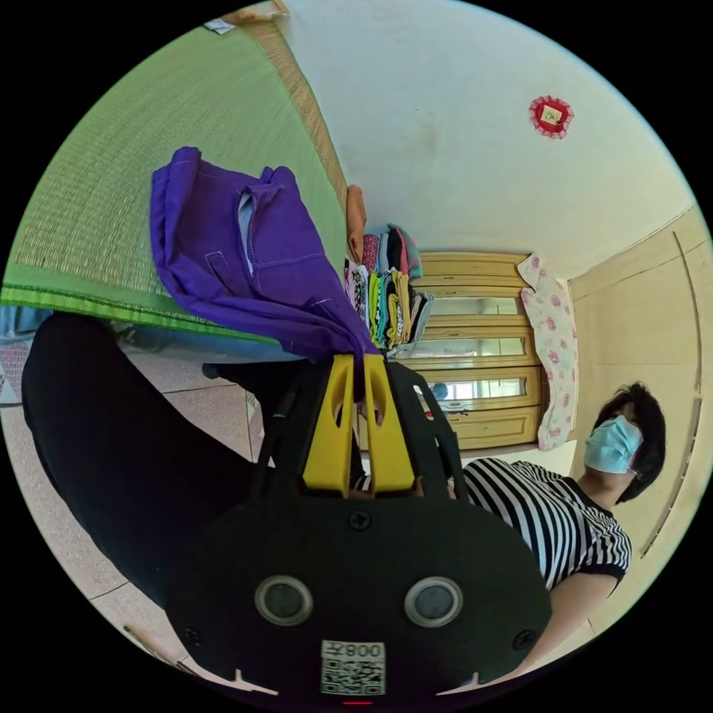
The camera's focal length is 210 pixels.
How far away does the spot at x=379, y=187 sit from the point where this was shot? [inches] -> The camera is 43.6 inches from the spot at x=379, y=187.
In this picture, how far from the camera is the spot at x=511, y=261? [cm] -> 172.0 centimeters.
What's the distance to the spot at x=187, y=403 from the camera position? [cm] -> It's roughly 69.1 centimeters from the lens.
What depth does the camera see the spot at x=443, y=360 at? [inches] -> 75.3 inches.
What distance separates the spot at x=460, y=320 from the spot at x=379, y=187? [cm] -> Close to 137.9 centimeters.
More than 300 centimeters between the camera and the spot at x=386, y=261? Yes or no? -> No
